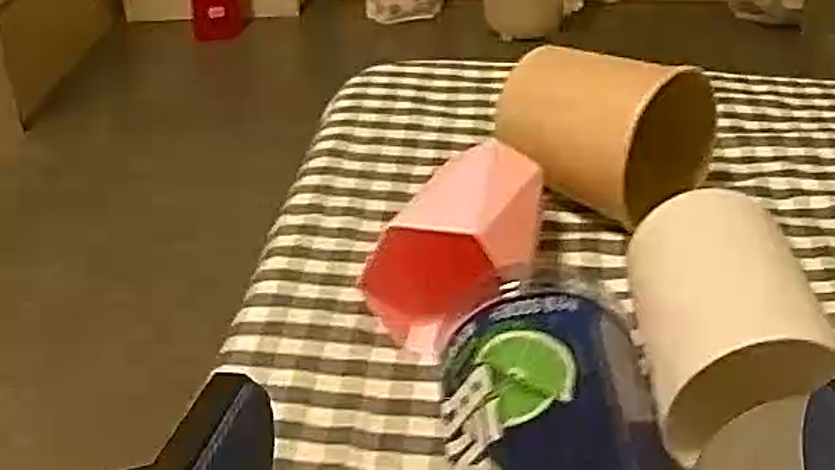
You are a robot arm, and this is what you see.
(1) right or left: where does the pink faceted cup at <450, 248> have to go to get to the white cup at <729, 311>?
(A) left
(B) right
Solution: B
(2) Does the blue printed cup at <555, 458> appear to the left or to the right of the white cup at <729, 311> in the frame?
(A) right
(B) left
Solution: B
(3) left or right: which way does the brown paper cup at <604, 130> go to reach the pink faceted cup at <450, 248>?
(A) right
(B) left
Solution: B
